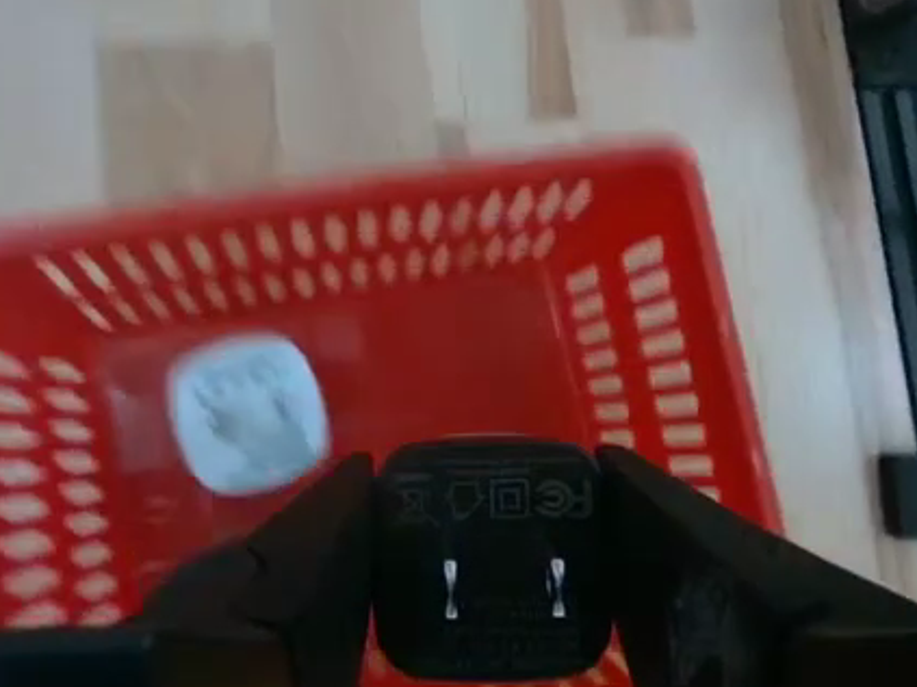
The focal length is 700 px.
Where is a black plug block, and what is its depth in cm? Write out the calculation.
Location: (482, 558)
Edge pixels: (493, 436), (493, 681)
Apparent span = 681 − 436 = 245 px
Real span ≈ 3.2 cm
Distance = focal length × real span / apparent span = 700 × 3.2 / 245 = 9.1 cm
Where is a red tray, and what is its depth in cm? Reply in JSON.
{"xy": [638, 347], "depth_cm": 17.2}
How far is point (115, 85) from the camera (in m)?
0.186
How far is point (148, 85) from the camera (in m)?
0.188
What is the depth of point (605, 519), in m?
0.094
